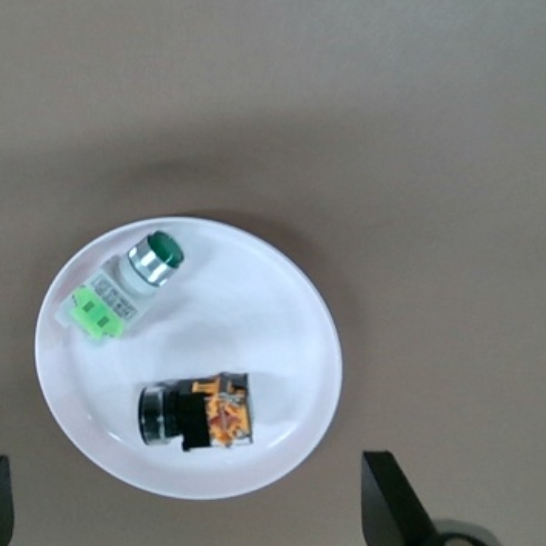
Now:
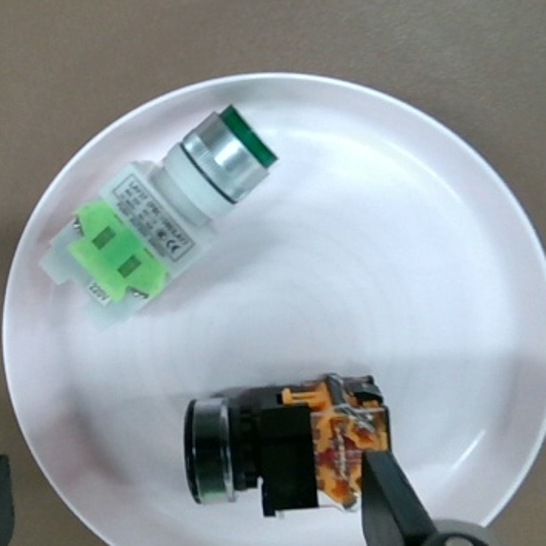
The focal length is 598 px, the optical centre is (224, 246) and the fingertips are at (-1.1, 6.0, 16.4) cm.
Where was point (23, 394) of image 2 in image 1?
[48, 383]
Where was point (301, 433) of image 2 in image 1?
[199, 409]
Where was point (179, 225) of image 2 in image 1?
[128, 301]
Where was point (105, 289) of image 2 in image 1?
[90, 333]
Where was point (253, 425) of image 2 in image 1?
[175, 403]
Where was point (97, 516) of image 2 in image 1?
[92, 450]
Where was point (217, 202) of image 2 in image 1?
[147, 288]
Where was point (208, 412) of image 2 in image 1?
[152, 396]
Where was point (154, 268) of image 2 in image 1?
[116, 323]
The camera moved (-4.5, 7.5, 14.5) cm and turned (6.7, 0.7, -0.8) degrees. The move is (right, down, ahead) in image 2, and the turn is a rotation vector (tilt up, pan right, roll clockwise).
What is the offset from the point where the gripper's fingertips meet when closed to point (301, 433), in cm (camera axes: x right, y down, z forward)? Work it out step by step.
Match in image 1: (199, 409)
Lens distortion: small
With the camera's turn undone = (199, 409) rotated by (-6.7, -0.7, 0.8) degrees = (188, 487)
Parallax in x = 188 - 301 = -113 px
Pixels from centre = 188 - 224 = -36 px
Depth = (focal length * move right - pixels from centre * move ahead) / parallax = (598 * (-4.5) - (-36) * 14.5) / (-113) = (-2691 - (-522)) / (-113) = -2169 / (-113) = 19.2 cm
Right of the camera = (x - centre x) * depth / focal length = (301 - 224) * 19.2 / 598 = 2.5 cm
Down from the camera = (y - centre y) * depth / focal length = (433 - 246) * 19.2 / 598 = 6.0 cm
From the fingertips = (right, down, depth) - fingertips = (2.5, 6.0, 19.2) - (-1.1, 6.0, 16.4) = (3.6, 0.0, 2.8) cm
Between the fingers? no
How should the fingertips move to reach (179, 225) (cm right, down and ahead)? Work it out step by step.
Match in image 1: (128, 301)
Lens distortion: small
With the camera's turn undone = (128, 301) rotated by (-6.7, -0.7, 0.8) degrees = (117, 371)
Parallax in y = 371 - 225 = 146 px
Pixels from centre = 371 - 246 = 125 px
Depth = (focal length * move down - pixels from centre * move ahead) / parallax = (598 * 7.5 - 125 * 14.5) / 146 = (4485 - 1812.5) / 146 = 2672.5 / 146 = 18.3 cm
Right of the camera = (x - centre x) * depth / focal length = (179 - 224) * 18.3 / 598 = -1.4 cm
Down from the camera = (y - centre y) * depth / focal length = (225 - 246) * 18.3 / 598 = -0.6 cm
From the fingertips = (right, down, depth) - fingertips = (-1.4, -0.6, 18.3) - (-1.1, 6.0, 16.4) = (-0.3, -6.6, 1.9) cm
Between the fingers? no
